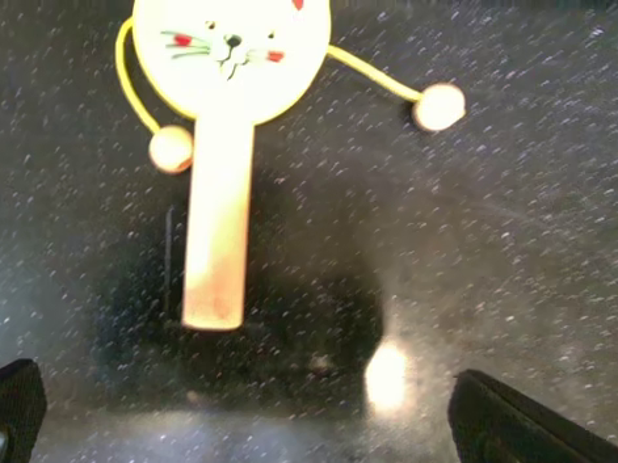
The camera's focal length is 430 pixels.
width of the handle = 0.015 m
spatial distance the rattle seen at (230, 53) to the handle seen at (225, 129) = 0.019 m
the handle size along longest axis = 0.057 m
